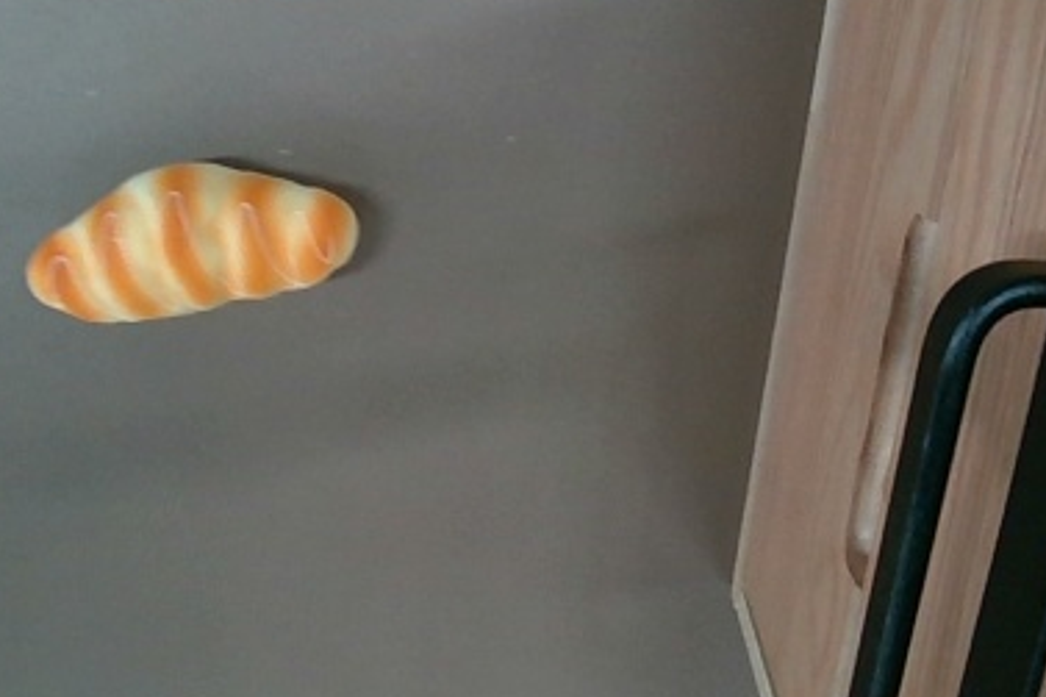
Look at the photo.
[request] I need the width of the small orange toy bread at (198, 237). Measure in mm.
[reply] 60
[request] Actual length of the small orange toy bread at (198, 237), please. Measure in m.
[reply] 0.132
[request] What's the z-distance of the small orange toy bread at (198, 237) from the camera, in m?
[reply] 0.434
